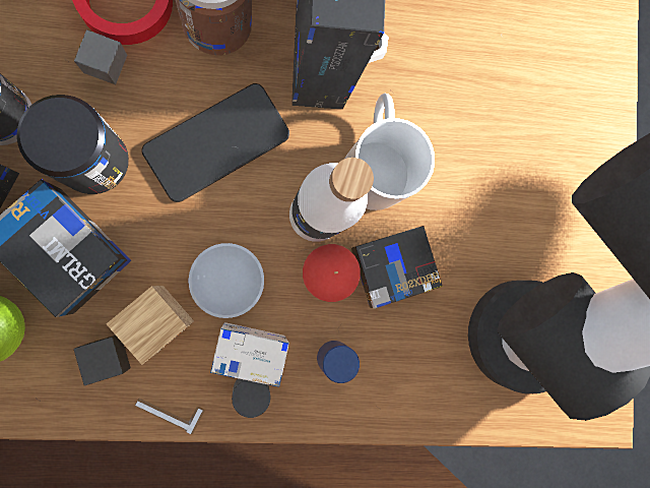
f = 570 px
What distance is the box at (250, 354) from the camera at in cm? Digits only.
53.8

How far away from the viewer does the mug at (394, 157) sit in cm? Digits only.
64.8

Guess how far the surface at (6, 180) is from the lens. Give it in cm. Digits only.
57.7

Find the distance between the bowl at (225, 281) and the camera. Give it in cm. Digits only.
61.4

